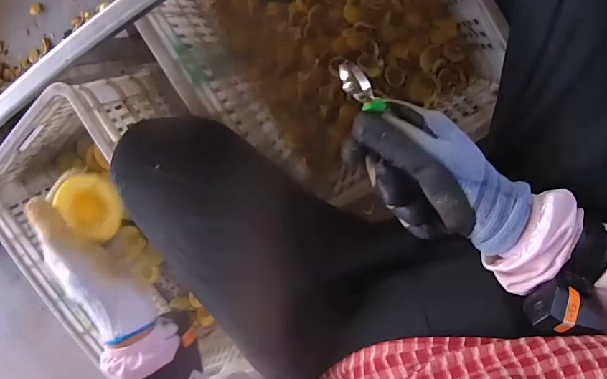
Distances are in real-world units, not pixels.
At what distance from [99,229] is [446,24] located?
554 mm

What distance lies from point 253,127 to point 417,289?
360mm

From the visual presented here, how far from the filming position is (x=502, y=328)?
29.8 cm

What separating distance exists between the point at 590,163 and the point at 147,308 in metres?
0.377

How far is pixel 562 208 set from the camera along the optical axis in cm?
27.4

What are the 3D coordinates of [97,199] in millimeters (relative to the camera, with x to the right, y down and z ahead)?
(-168, 11, 336)

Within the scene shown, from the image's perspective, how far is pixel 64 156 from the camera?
0.817 metres

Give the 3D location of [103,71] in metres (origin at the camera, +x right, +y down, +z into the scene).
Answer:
(-0.316, -0.183, 0.634)

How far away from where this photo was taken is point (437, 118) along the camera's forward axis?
0.310 m

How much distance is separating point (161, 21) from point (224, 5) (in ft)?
0.650

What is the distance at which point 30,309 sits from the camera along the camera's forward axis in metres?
1.098

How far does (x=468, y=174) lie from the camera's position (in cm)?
28.0

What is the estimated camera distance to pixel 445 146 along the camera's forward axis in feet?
0.937

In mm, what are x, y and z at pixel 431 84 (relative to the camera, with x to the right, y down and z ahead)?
(201, -158, 656)

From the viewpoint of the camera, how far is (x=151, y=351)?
33.3 cm

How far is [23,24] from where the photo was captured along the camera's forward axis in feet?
1.245
